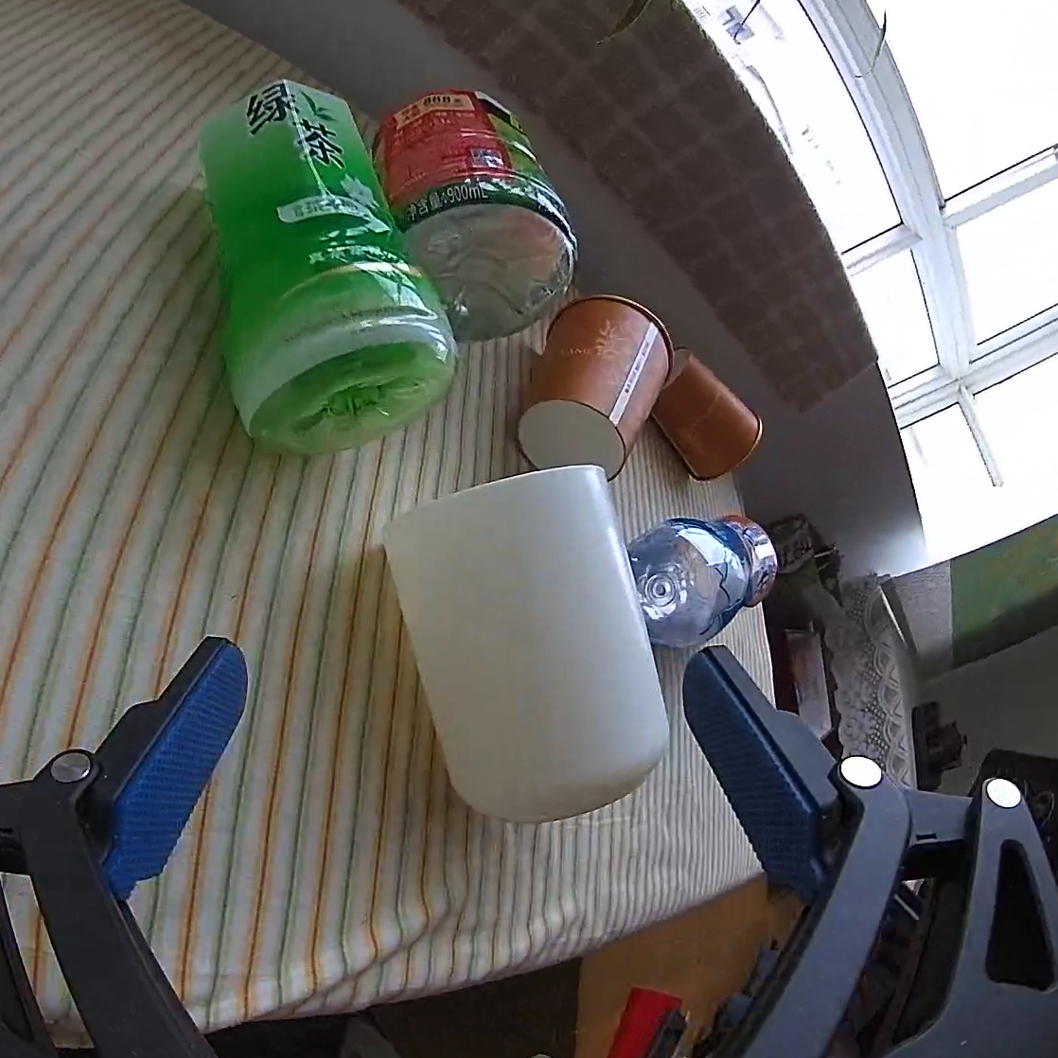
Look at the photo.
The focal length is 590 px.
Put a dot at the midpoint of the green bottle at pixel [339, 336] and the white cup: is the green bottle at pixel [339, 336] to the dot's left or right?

left

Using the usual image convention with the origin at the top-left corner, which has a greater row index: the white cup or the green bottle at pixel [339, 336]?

the white cup

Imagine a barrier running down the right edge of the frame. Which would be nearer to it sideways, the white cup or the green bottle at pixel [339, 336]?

the white cup

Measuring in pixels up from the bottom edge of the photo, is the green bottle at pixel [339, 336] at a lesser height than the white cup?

no

